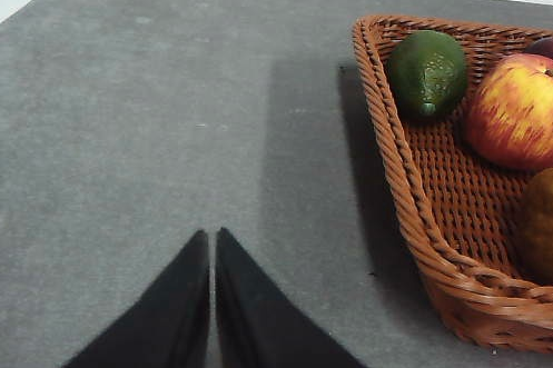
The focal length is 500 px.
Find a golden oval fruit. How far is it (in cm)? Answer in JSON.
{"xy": [544, 226], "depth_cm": 24.7}
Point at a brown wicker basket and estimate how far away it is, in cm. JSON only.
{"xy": [427, 235], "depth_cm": 21.0}
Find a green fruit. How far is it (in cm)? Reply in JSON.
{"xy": [427, 72], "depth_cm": 35.5}
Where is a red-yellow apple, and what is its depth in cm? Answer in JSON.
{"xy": [516, 109], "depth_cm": 30.4}
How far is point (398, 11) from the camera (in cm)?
61.2
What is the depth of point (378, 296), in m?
0.254
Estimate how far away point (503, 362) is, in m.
0.228
